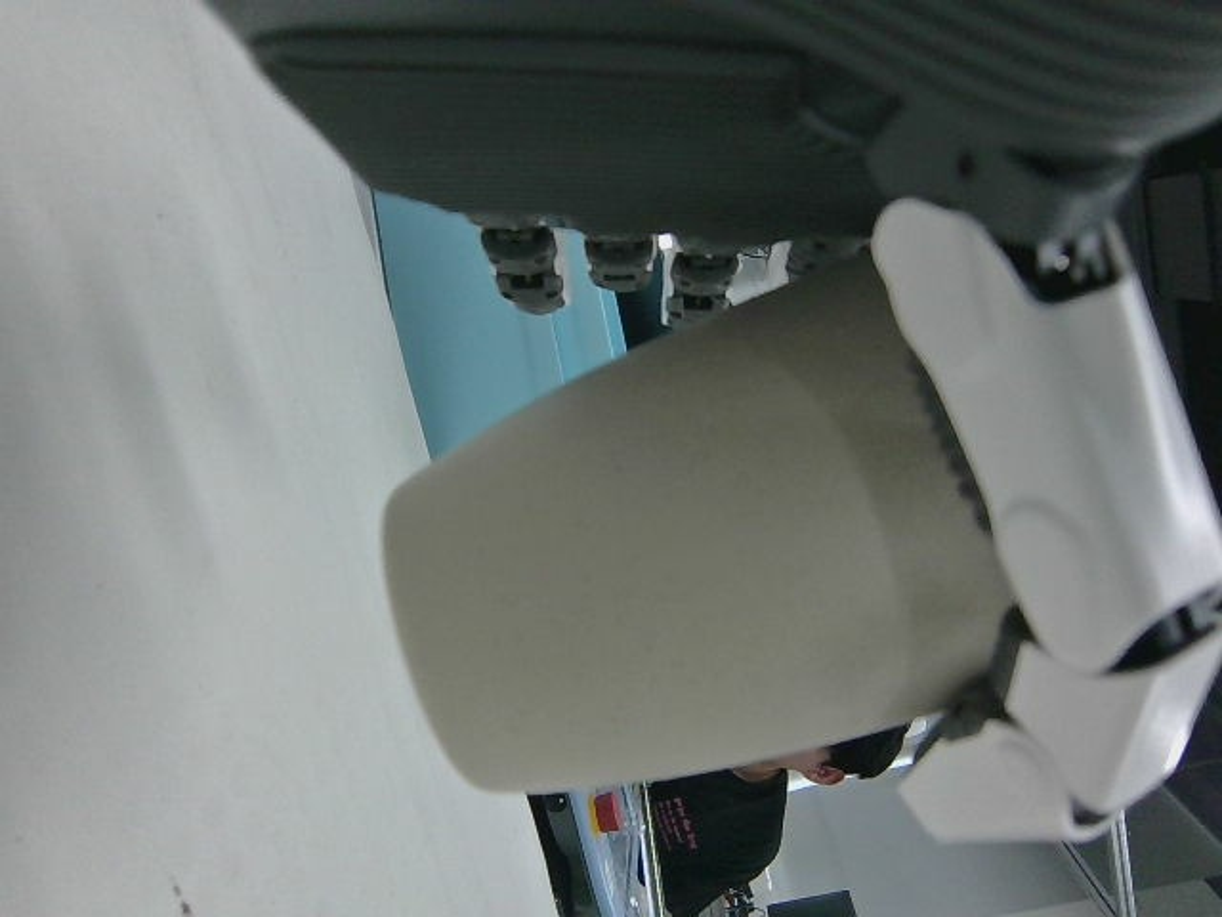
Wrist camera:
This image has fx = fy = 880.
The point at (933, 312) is 18 cm above the tabletop.
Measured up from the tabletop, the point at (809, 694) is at 16 cm.
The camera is 16 cm above the tabletop.
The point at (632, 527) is 14 cm above the tabletop.
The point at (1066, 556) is 18 cm above the tabletop.
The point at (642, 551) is 15 cm above the tabletop.
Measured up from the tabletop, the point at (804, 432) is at 17 cm.
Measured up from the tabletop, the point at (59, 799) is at 0 cm.
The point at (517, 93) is 15 cm above the tabletop.
